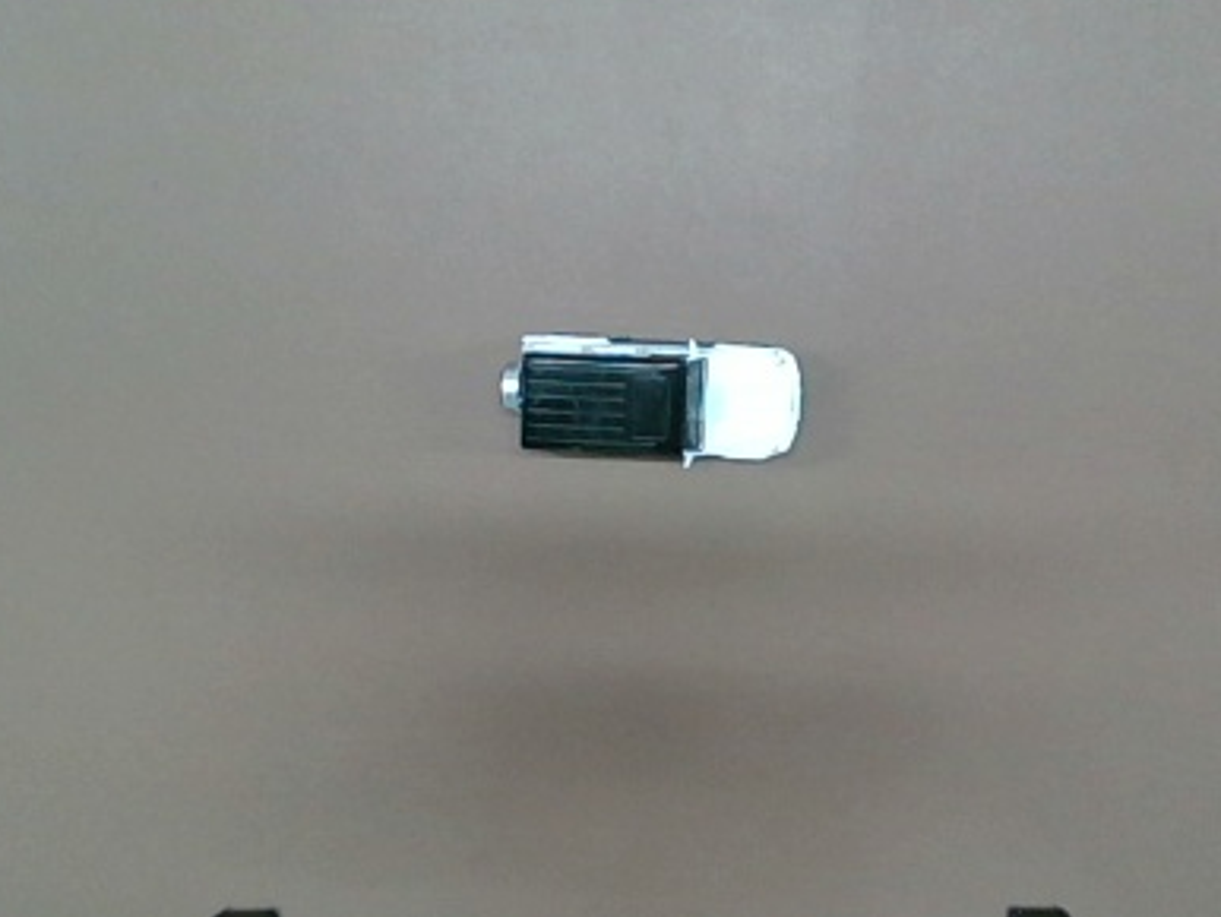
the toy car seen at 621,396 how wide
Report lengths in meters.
Approx. 0.050 meters
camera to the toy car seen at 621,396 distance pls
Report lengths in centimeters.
Approx. 53.4 centimeters
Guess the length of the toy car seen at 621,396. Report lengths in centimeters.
Approx. 13.1 centimeters
